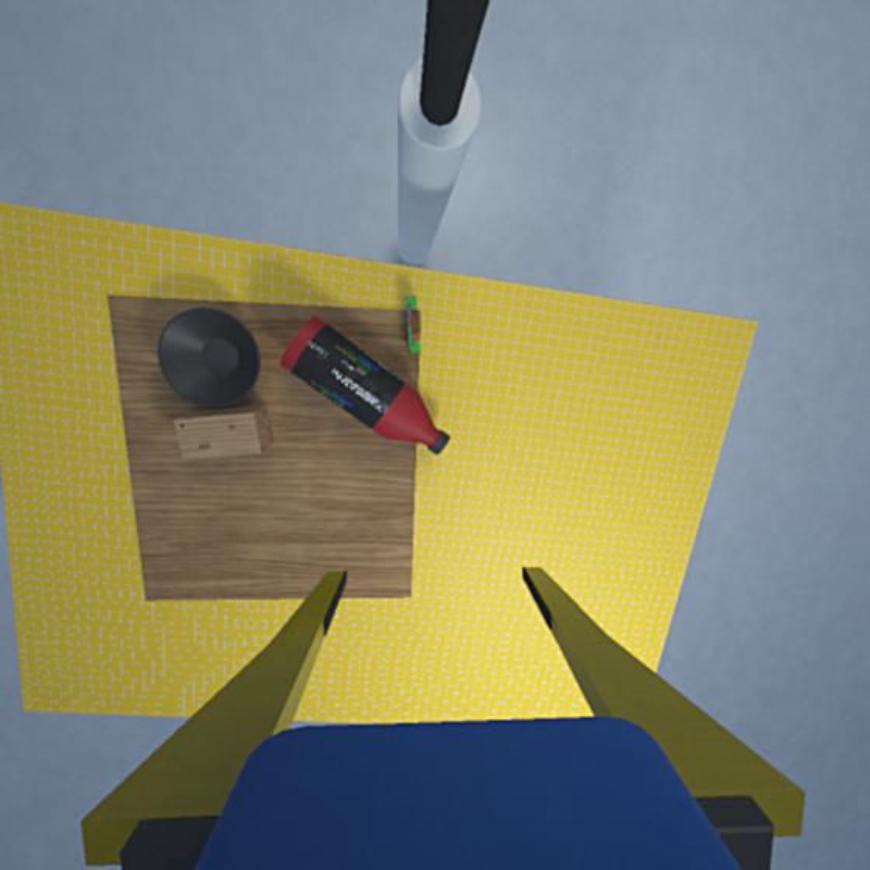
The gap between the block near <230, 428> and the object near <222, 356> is 0.6 centimeters.
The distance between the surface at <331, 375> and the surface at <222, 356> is 15.3 centimeters.
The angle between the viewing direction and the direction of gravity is 14 degrees.
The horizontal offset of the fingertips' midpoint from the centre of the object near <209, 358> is 23.7 centimeters.
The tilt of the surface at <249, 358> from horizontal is 40 degrees.
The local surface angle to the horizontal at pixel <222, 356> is 0 degrees.
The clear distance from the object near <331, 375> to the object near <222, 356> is 2.4 centimeters.
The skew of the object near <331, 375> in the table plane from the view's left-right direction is 37 degrees.
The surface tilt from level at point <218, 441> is 1 degree.
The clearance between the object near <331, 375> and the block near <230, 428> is 5.9 centimeters.
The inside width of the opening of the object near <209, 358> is 10.6 centimeters.
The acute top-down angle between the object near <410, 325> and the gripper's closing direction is 86 degrees.
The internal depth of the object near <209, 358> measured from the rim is 2.7 centimeters.
